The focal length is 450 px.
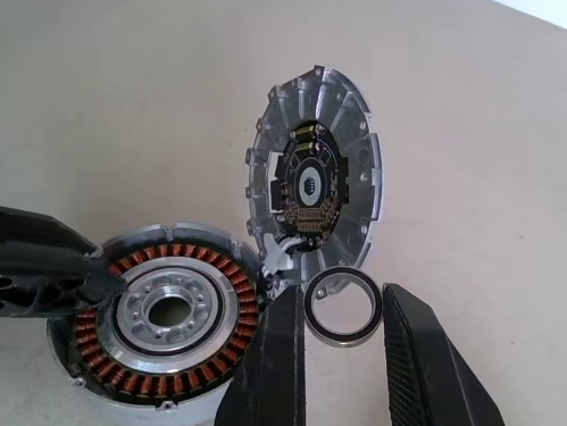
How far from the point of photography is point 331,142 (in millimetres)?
148

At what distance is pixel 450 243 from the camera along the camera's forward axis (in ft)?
0.852

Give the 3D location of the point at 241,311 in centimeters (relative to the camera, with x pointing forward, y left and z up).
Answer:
(17.9, 1.7, -4.0)

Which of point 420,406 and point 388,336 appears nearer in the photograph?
point 420,406

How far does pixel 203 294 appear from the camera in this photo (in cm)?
18.5

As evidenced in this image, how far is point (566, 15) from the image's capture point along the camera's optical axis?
53.6 centimetres

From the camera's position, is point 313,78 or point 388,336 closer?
point 388,336

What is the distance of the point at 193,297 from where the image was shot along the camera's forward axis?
0.185 metres

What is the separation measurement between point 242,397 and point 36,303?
0.116 m

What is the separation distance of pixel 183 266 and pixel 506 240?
0.192 meters

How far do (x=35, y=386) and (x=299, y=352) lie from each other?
0.149 m

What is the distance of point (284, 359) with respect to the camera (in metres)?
0.072

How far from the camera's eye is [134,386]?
158 millimetres

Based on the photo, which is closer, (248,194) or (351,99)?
(351,99)

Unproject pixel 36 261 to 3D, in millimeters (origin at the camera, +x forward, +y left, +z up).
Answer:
(141, 78, -15)

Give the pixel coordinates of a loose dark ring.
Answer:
(343, 305)

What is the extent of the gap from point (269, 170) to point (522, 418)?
14.9 cm

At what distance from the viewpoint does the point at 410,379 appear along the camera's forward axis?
0.072 metres
